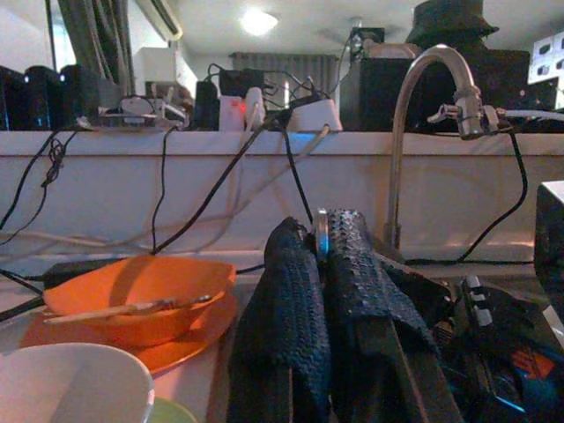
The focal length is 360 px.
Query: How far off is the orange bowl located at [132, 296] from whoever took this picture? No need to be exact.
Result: 0.45 m
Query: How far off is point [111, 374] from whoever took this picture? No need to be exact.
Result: 0.23 m
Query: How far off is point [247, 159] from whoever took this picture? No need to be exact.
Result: 0.58 m
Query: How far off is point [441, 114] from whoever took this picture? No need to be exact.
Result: 0.38 m
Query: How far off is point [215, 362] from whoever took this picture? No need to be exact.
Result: 0.36 m
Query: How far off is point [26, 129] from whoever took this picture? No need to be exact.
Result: 0.61 m
